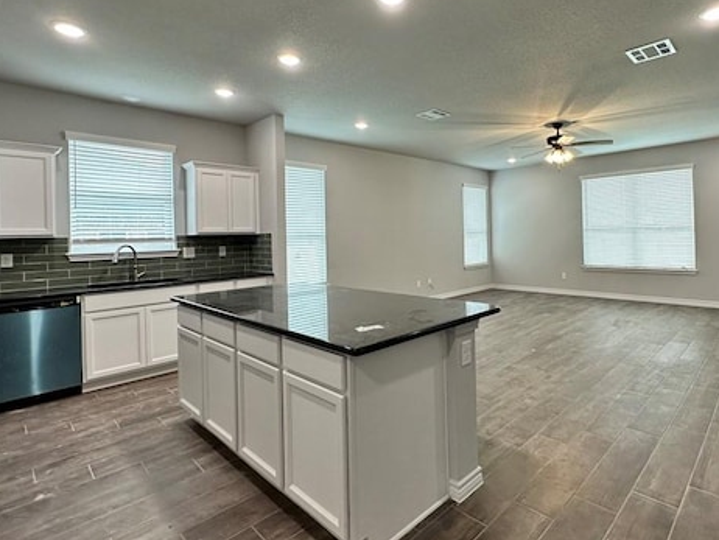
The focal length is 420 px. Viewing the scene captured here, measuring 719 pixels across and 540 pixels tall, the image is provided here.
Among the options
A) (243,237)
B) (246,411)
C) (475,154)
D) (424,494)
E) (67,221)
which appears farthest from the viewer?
(475,154)

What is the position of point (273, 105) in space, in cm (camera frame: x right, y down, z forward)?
(-90, -181, 460)

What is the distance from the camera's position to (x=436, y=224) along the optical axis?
8.11 metres

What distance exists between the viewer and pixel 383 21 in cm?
272

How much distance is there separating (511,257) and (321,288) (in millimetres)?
6456

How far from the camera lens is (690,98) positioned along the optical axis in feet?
13.2

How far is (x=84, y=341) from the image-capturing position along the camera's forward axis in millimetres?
4111

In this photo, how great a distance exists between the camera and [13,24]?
2.99 meters

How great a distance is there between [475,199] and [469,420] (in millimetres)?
7390

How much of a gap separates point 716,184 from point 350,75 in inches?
243

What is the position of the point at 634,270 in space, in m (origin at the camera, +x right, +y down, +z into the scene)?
(4.94, 0.00, 7.02)

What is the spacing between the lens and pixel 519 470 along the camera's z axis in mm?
2414

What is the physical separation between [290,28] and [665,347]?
4.83 metres

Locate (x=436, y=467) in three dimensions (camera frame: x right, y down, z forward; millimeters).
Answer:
(401, 969, 2163)

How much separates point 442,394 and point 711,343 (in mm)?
4214

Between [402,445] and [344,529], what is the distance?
0.39 meters

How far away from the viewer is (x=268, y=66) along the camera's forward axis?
140 inches

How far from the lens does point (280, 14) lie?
2.72 m

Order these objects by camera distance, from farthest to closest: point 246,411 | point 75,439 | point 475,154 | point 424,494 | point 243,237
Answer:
point 475,154, point 243,237, point 75,439, point 246,411, point 424,494

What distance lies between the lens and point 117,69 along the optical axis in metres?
3.71

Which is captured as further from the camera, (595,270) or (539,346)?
(595,270)

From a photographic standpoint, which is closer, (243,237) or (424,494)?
(424,494)

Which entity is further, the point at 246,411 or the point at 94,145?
the point at 94,145
